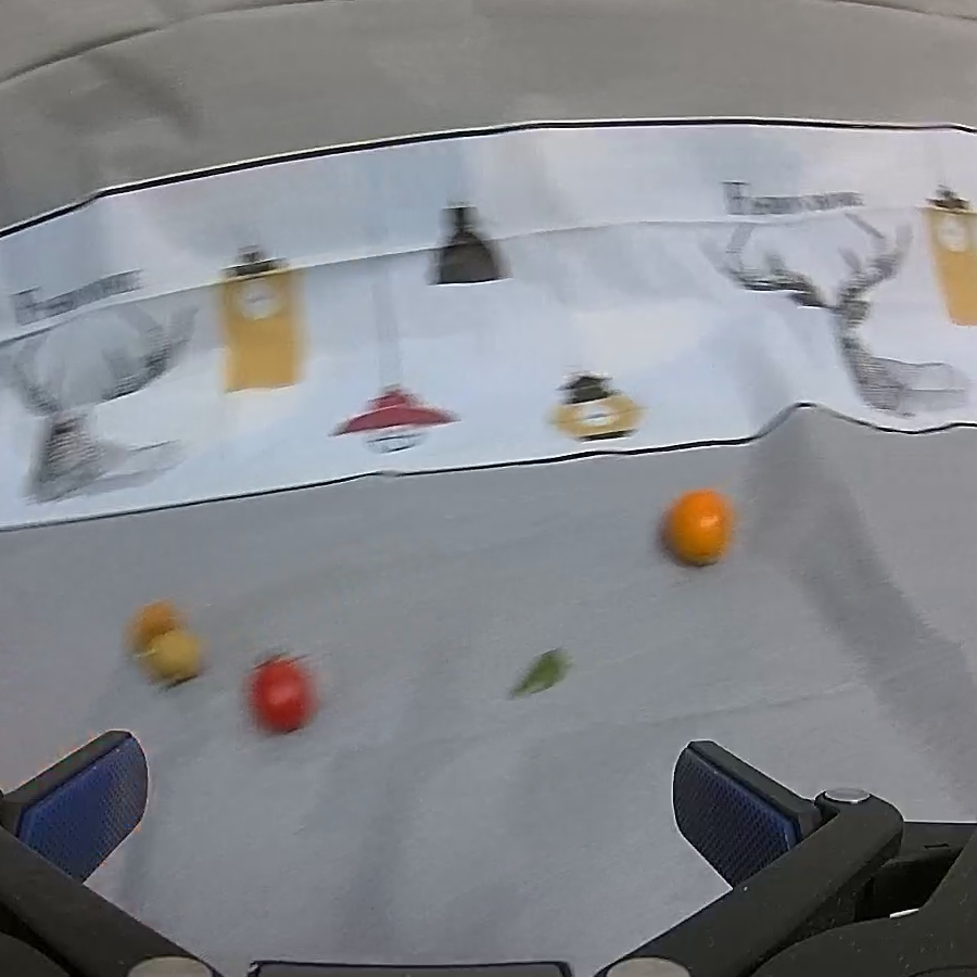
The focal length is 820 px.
Prompt: Which side of the image is free of the red cherry tomato at (x=280, y=690), left or right?
Response: right

Prompt: Supposing the image were spun a quarter turn four times, would the red cherry tomato at (x=280, y=690) lie to the right or left of the lone orange fruit at (x=698, y=525)?
Response: left

Prompt: With col = 1 - int(2 * x / width), which index would the lone orange fruit at (x=698, y=525) get, column 1 or column 0?
Response: column 0

Prompt: Tearing strips off a print of this image starting at its top, which of the red cherry tomato at (x=280, y=690) or the lone orange fruit at (x=698, y=525) is torn away first?
Response: the lone orange fruit

